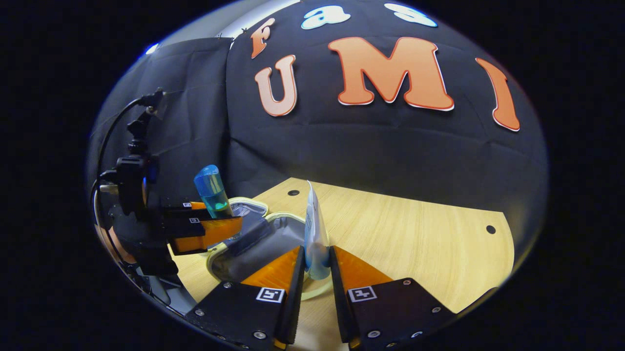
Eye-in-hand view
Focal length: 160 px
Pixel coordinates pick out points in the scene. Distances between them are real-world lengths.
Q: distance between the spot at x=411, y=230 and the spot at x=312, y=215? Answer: 413 mm
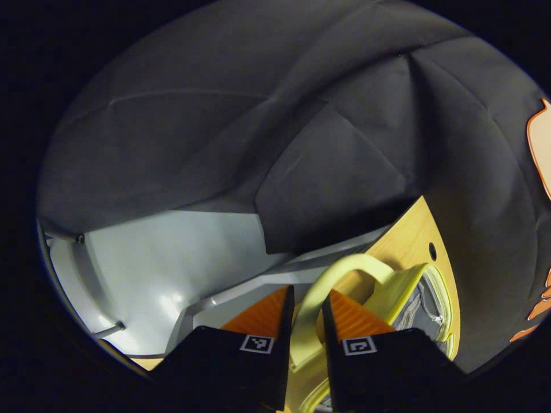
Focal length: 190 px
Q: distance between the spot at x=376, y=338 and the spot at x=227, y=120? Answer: 474 mm
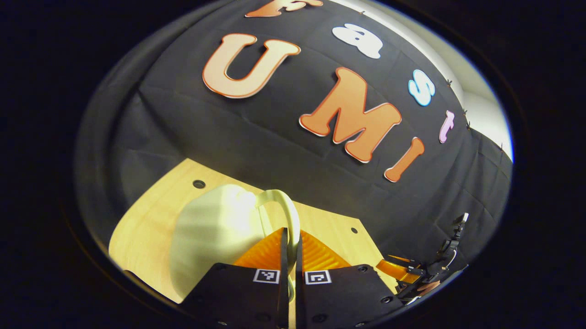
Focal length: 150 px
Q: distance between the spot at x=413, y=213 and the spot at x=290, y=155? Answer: 1010 mm
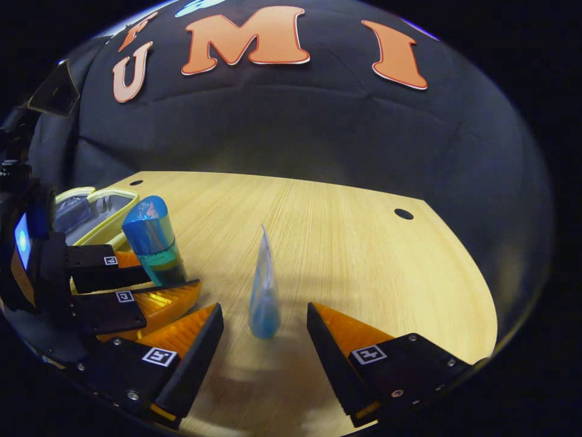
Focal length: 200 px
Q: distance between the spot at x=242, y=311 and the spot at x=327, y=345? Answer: 133 mm
